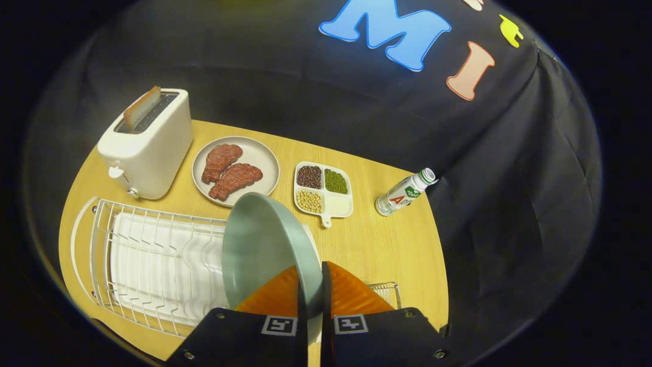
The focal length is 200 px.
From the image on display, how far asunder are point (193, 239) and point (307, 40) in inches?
22.62

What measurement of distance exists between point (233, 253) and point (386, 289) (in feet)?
1.192

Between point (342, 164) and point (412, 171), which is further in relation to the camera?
point (412, 171)

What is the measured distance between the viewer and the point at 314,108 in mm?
578

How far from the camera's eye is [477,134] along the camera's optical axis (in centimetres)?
70.8

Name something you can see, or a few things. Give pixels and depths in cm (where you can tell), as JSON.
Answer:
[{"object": "toaster", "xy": [147, 143]}, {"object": "white dish rack", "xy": [154, 257]}, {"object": "tabletop", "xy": [384, 245], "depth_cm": 48.0}, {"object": "bottle", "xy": [404, 192], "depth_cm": 45.8}, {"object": "pale green plate", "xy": [260, 245], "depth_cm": 20.5}]

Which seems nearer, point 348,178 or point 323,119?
point 348,178

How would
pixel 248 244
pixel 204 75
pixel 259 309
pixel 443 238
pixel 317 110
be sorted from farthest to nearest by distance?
pixel 443 238
pixel 317 110
pixel 204 75
pixel 248 244
pixel 259 309

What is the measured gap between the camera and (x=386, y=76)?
0.494 metres

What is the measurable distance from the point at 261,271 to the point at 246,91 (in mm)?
526

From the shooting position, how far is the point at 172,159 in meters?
0.303

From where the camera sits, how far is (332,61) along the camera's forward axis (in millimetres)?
437

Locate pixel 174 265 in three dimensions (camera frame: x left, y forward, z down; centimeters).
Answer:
(26.6, 24.2, 16.5)

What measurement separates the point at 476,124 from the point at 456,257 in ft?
2.535

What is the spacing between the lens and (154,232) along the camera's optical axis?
0.256 m

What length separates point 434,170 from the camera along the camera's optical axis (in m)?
0.921

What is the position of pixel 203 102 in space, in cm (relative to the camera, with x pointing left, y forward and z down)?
(36.4, 46.5, -28.2)

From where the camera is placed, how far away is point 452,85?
0.503 meters
